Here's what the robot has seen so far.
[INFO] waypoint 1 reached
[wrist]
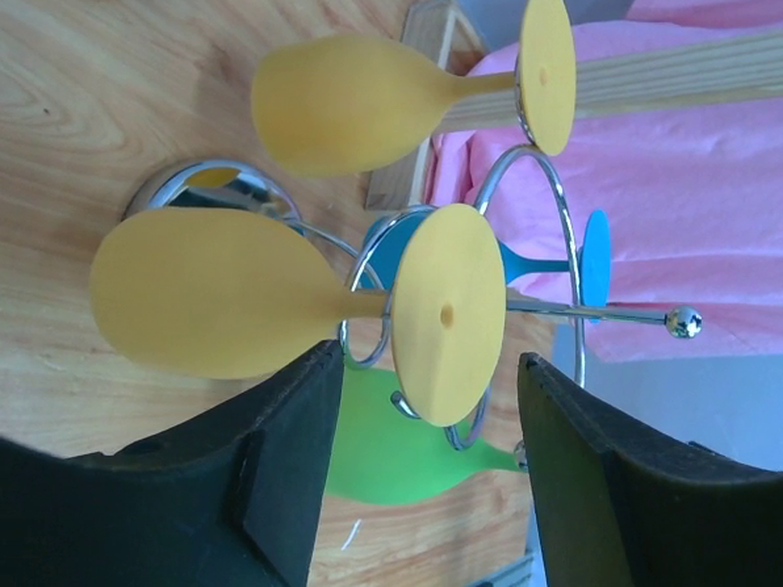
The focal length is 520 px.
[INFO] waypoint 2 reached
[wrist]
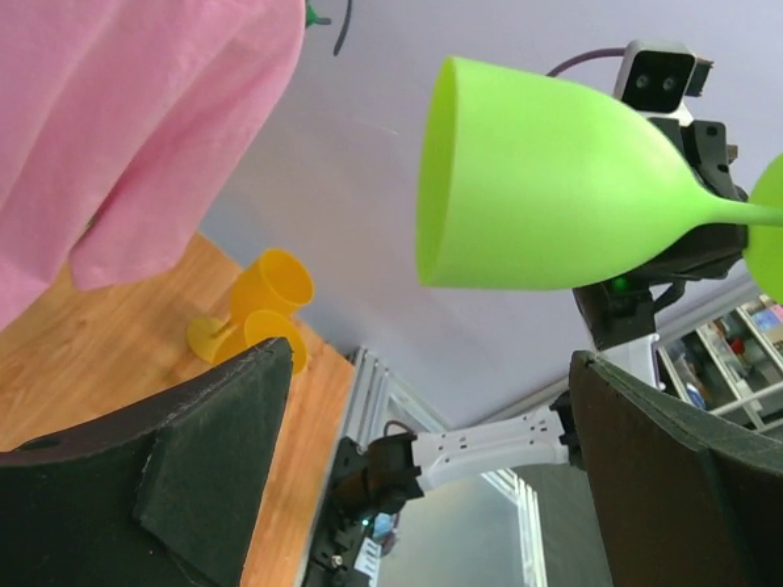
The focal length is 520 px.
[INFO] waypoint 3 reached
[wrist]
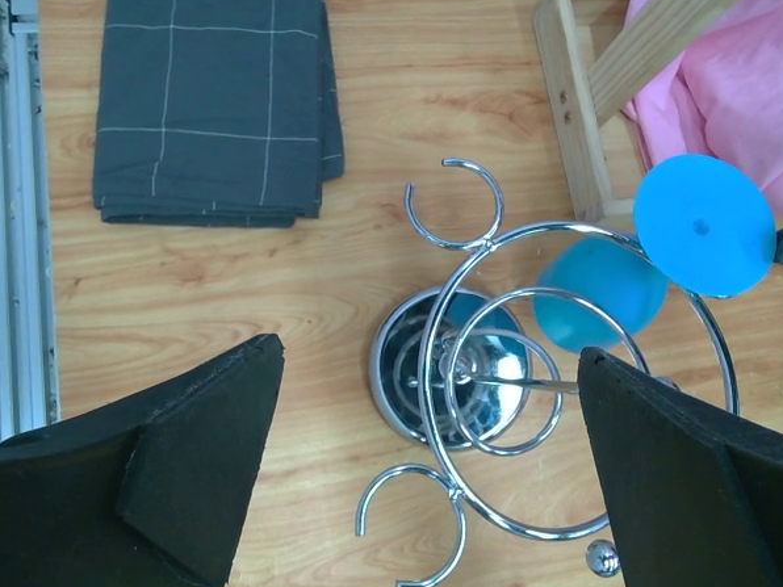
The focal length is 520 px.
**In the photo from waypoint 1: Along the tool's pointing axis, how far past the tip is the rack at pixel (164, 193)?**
163 mm

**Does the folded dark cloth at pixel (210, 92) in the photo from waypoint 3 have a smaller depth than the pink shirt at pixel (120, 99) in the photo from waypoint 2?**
nope

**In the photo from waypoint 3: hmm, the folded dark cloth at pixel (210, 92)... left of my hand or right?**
left

